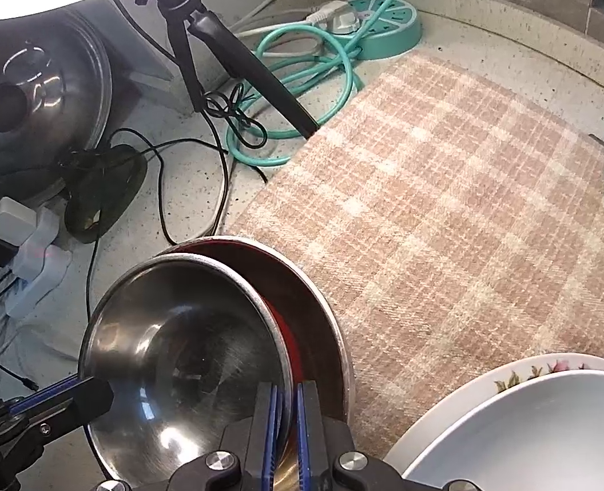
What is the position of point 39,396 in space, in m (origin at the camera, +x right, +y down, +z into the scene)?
(-0.123, 0.065, 0.120)

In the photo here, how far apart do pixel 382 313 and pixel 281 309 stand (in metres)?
0.076

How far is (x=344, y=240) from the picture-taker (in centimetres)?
22.6

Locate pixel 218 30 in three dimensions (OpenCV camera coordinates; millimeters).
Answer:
(-62, -172, 235)

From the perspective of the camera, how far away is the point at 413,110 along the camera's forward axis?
0.256 meters

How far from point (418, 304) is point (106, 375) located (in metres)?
0.173

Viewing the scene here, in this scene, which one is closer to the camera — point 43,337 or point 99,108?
point 43,337

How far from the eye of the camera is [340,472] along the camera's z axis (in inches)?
2.71

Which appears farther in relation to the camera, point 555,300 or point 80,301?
point 80,301

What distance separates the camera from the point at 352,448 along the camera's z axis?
0.080m

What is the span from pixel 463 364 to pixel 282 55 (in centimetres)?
32.3

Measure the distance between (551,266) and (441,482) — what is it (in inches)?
5.53

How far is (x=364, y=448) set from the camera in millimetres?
169

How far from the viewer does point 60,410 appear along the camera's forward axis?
0.370 ft

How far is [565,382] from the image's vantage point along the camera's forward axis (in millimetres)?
109

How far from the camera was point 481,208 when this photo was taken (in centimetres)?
20.6

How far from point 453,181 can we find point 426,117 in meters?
0.063

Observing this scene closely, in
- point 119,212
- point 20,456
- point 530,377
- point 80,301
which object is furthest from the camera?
point 119,212

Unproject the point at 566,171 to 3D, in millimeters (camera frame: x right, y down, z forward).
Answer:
(189, -62, 199)

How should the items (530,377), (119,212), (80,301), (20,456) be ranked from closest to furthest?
(20,456)
(530,377)
(80,301)
(119,212)

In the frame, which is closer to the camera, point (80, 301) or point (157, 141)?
point (80, 301)

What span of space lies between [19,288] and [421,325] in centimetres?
46.2

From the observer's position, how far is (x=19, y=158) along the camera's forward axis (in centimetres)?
35.5
